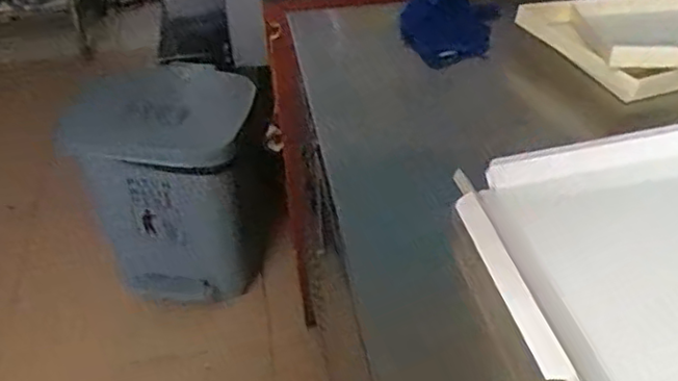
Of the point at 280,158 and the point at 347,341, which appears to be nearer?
the point at 280,158

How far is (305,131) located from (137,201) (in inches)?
16.43

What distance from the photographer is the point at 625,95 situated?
83.6cm

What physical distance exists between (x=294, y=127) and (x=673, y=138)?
29.39 inches

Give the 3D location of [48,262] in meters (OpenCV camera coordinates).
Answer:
(-0.684, 0.170, 1.657)

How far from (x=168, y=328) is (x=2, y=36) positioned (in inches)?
57.64

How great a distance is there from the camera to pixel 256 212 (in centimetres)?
148.9

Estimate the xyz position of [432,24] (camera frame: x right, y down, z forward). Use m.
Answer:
(0.135, -0.240, 1.019)

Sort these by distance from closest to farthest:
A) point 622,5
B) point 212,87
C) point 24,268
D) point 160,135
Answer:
point 622,5
point 160,135
point 212,87
point 24,268

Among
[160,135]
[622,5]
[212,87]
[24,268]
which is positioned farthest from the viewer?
[24,268]

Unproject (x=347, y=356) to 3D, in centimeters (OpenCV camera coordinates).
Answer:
(1.9, 35.7, 151.7)

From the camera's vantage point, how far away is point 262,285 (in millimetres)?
1571

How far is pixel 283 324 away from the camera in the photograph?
157.4 centimetres

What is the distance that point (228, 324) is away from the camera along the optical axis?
1615 millimetres

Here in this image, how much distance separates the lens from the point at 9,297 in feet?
5.558

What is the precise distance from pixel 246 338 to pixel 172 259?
0.248 meters

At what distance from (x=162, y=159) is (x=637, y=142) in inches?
36.13

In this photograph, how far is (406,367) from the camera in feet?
4.831

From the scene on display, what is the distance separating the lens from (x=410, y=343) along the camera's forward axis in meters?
1.456

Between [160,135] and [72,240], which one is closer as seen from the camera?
[160,135]

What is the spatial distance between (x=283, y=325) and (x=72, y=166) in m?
0.573

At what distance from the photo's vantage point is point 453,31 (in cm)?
100.9

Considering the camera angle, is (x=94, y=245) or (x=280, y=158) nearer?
(x=280, y=158)
